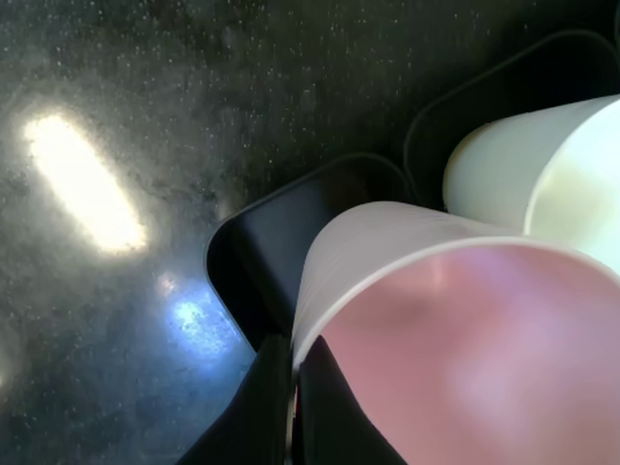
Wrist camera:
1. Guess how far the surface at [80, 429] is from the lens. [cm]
21.1 centimeters
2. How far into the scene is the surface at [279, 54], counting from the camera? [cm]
19.1 centimeters
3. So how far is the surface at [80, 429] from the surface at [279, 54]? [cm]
21.6 centimeters
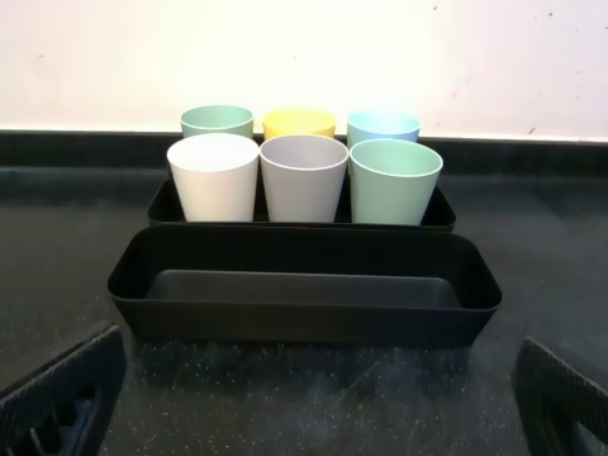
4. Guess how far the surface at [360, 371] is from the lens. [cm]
26.5 centimeters
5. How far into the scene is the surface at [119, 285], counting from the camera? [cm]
27.9 centimeters
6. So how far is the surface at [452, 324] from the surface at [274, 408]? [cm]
12.7 centimeters
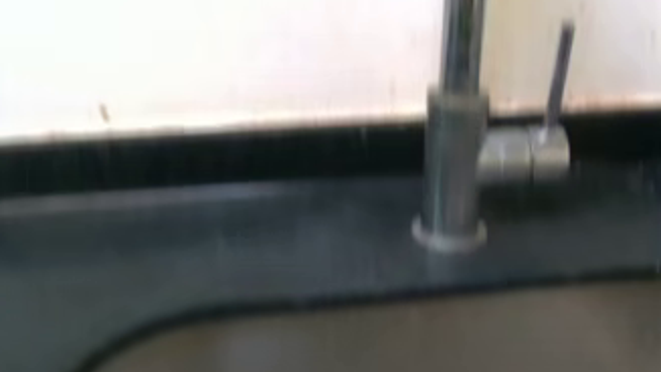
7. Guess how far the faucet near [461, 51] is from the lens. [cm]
37.2 centimeters
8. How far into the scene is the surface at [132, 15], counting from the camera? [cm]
44.1 centimeters
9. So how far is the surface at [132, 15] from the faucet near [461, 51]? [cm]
21.3 centimeters
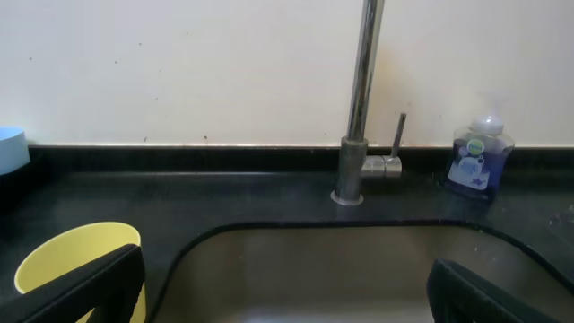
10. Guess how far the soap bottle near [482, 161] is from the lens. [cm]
43.3 centimeters
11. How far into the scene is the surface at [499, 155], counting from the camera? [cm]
42.5 centimeters
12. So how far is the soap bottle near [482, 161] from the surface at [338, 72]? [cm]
25.3 centimeters
